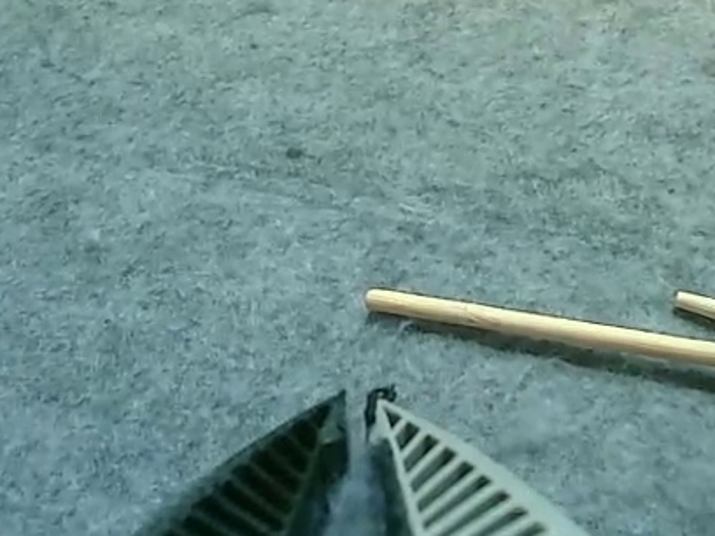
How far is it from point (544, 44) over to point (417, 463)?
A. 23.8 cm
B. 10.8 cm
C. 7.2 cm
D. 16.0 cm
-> D
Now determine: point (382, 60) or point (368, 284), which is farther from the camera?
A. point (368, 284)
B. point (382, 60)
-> B
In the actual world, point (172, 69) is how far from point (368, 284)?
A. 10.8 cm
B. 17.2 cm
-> A
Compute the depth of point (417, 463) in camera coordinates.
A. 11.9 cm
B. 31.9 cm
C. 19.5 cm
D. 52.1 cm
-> A
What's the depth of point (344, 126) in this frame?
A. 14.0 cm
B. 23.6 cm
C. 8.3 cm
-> B
